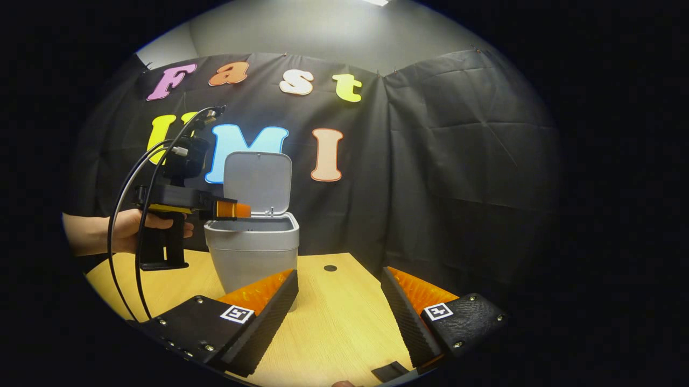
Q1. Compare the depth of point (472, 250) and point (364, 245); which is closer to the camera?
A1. point (472, 250)

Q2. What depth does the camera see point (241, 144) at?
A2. 61.3 cm

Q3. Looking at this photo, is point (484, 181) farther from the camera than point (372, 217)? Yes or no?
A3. no

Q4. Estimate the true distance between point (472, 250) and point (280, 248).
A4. 78.3 cm

